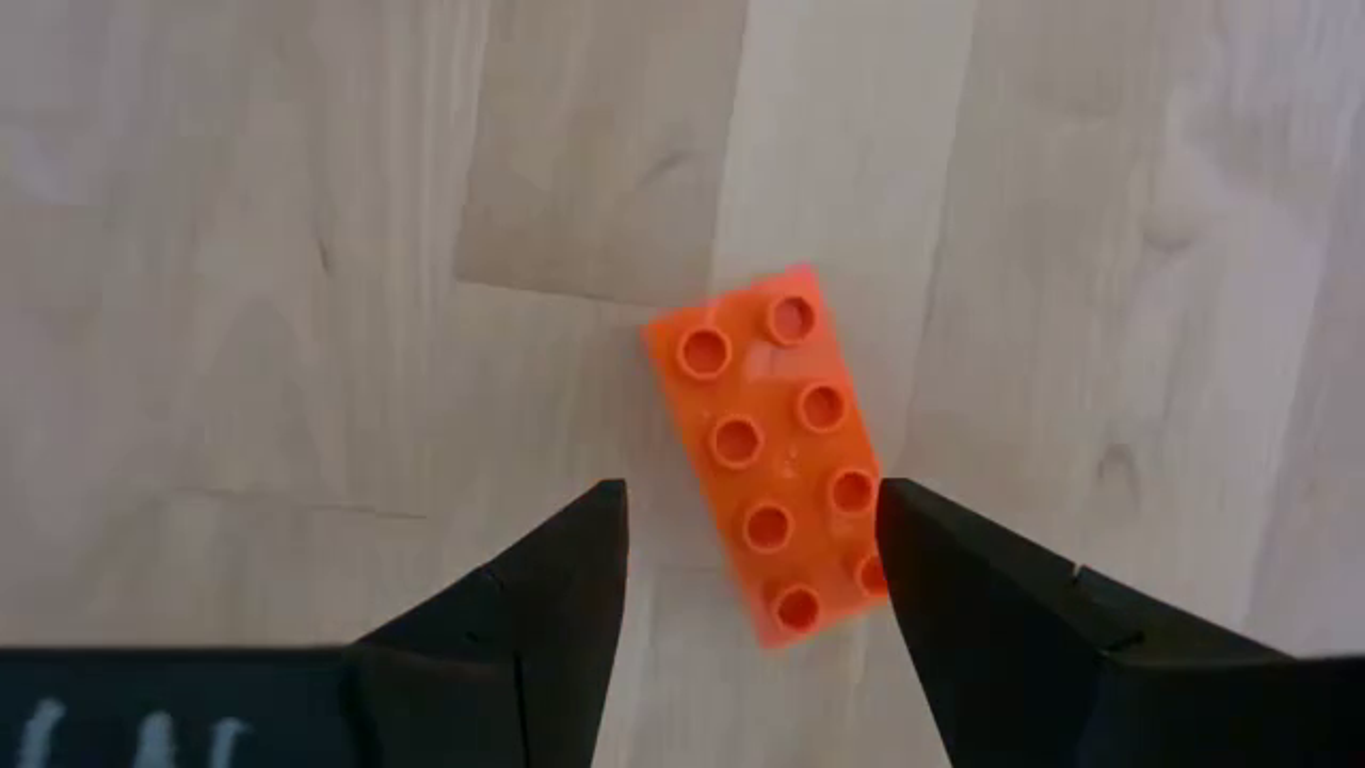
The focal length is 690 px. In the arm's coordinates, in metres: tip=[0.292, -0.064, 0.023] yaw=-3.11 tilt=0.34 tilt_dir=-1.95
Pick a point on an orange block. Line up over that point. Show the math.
Orange block: pixel (779, 457)
Spot straight below the gripper: (734, 490)
Gap right in the picture ≈ 0.008 m
Gap up in the picture ≈ 0.006 m
Picture right, in the arm's axes = (cos(yaw), sin(yaw)) = (cos(-3.11), sin(-3.11)) = (-1.000, -0.032)
Picture up, in the arm's axes = (-sin(yaw), cos(yaw)) = (0.032, -1.000)
Move = gap right * picture right + gap up * picture up = 0.008 * (-1.000, -0.032) + 0.006 * (0.032, -1.000) = (-0.008, -0.006) m
Goal = tip + move = (0.292, -0.064) + (-0.008, -0.006) = (0.284, -0.070) m
Distance to move = sqrt((-0.008)^2 + (-0.006)^2) = 0.010 m
Lined up before moving (within 0.02 m)? 0.010 < 0.02, so yes
